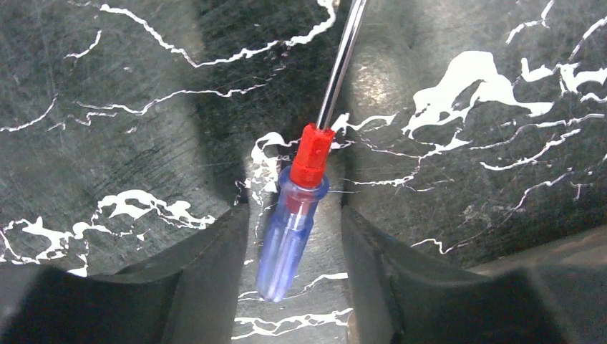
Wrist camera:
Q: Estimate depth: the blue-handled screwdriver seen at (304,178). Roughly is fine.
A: 5 in
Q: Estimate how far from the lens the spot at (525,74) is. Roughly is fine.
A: 5 in
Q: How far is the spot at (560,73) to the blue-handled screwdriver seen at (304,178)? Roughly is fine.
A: 4 in
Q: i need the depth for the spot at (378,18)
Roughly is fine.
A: 4 in
